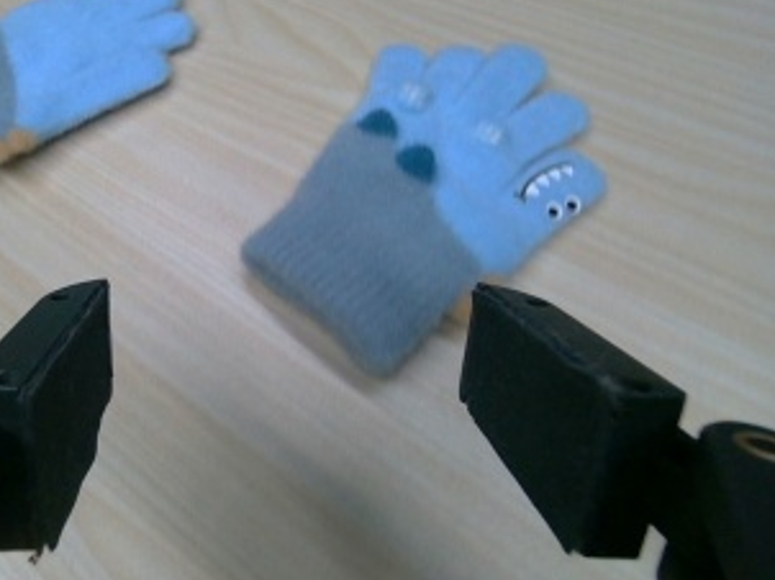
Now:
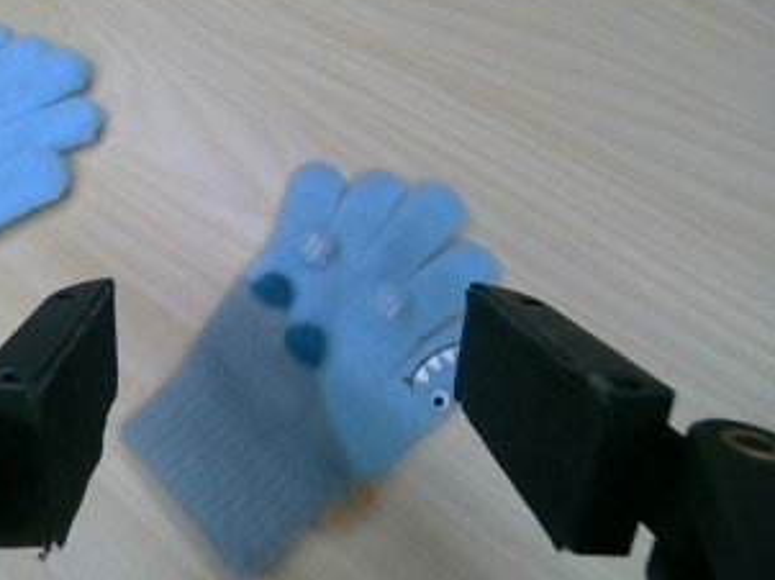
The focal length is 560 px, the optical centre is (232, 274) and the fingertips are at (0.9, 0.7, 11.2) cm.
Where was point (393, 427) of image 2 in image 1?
[512, 232]
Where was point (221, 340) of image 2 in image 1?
[334, 167]
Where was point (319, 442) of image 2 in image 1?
[442, 244]
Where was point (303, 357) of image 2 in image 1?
[417, 173]
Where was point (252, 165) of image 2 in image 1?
[336, 55]
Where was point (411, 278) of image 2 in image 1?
[507, 117]
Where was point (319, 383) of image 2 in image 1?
[434, 197]
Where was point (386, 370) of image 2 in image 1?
[496, 187]
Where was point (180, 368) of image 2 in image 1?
[297, 192]
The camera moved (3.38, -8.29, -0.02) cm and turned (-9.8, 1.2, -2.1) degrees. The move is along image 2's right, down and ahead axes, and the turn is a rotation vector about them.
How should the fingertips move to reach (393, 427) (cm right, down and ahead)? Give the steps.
Same point in image 1: (512, 232)
Lens distortion: small
Corrected for the turn = (512, 232) rotated by (9.8, -1.2, 2.1) degrees = (508, 145)
Disparity in y = 145 - 427 = -282 px
Pixels from centre = 145 - 274 = -129 px
Depth = (focal length × move down - pixels from centre × move ahead) / disparity = (560 × (-8.29) - (-129) × (-0.02)) / (-282) = (-4642.4 - 2.58) / (-282) = -4644.98 / (-282) = 16.5 cm
Right of the camera = (x - centre x) × depth / focal length = (393 - 232) × 16.5 / 560 = 4.7 cm
Down from the camera = (y - centre y) × depth / focal length = (427 - 274) × 16.5 / 560 = 4.5 cm
Offset = (right, down, depth) - fingertips = (4.7, 4.5, 16.5) - (0.9, 0.7, 11.2) = (3.8, 3.8, 5.3) cm
Between the fingers? no
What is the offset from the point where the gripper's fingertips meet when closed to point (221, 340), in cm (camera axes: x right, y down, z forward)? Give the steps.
Same point in image 1: (334, 167)
Lens distortion: small
Corrected for the turn = (334, 167) rotated by (9.8, -1.2, 2.1) degrees = (332, 68)
Disparity in y = 68 - 340 = -272 px
Pixels from centre = 68 - 274 = -206 px
Depth = (focal length × move down - pixels from centre × move ahead) / disparity = (560 × (-8.29) - (-206) × (-0.02)) / (-272) = (-4642.4 - 4.12) / (-272) = -4646.52 / (-272) = 17.1 cm
Right of the camera = (x - centre x) × depth / focal length = (221 - 232) × 17.1 / 560 = -0.3 cm
Down from the camera = (y - centre y) × depth / focal length = (340 - 274) × 17.1 / 560 = 2.0 cm
Offset = (right, down, depth) - fingertips = (-0.3, 2.0, 17.1) - (0.9, 0.7, 11.2) = (-1.2, 1.3, 5.9) cm
Between the fingers? no
